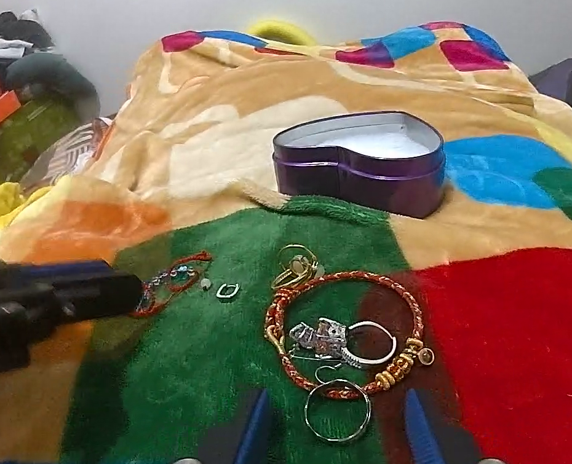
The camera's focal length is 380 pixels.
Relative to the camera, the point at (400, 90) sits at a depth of 13.7 in.
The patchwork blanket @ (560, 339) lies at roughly 4.3 in from the camera.
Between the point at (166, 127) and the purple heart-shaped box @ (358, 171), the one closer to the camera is the purple heart-shaped box @ (358, 171).
